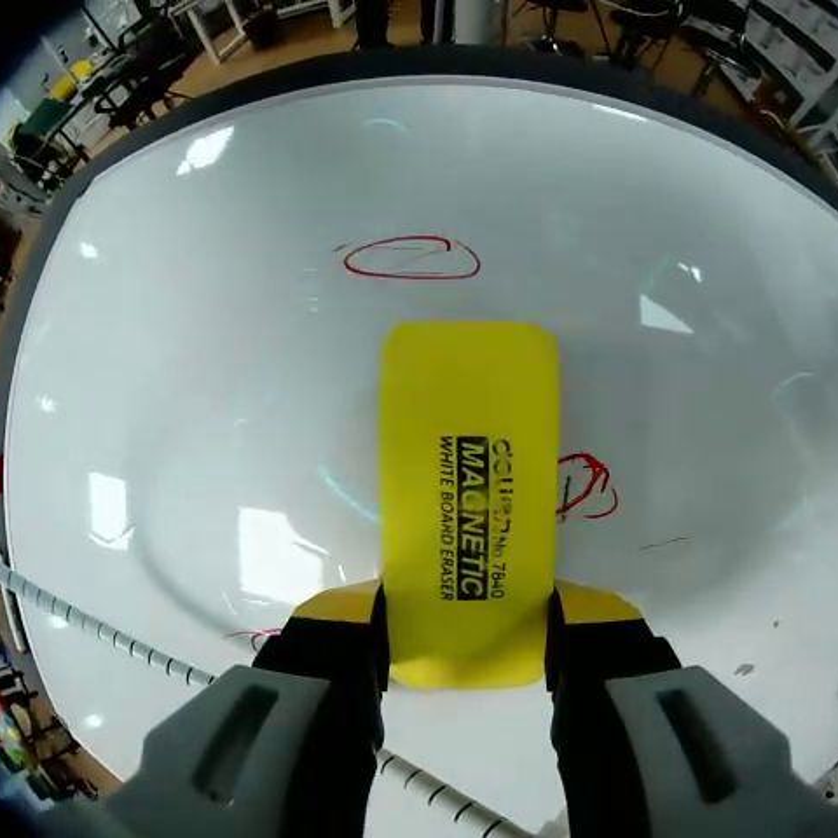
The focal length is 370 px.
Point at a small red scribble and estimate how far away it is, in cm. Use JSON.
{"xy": [444, 254], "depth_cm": 13.5}
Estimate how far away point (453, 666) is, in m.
0.09
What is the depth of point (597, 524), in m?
0.12
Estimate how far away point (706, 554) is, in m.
0.12
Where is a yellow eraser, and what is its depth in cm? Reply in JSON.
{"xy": [467, 388], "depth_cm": 8.7}
